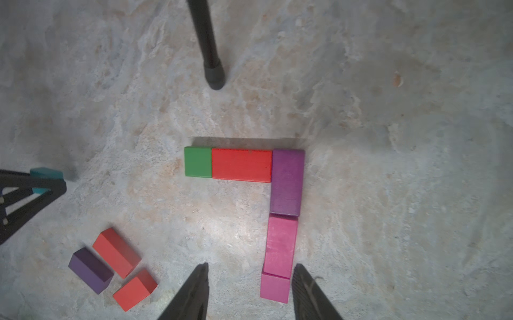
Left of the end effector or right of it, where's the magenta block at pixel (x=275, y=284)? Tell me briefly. I'd say right.
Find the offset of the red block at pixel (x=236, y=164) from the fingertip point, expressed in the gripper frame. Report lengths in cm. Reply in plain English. 1.5cm to the left, 0.9cm up and 10.0cm forward to reach the red block at pixel (x=236, y=164).
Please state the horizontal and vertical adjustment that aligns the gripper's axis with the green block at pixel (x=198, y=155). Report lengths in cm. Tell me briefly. Go 5.4cm to the left and 1.5cm up.
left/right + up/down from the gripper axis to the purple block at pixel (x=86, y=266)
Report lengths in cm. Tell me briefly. Go 23.7cm to the left and 14.6cm down.
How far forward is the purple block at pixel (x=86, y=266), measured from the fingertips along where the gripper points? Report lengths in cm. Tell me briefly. About 10.8cm along the axis.
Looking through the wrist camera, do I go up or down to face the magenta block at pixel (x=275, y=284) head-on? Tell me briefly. I'd say down.
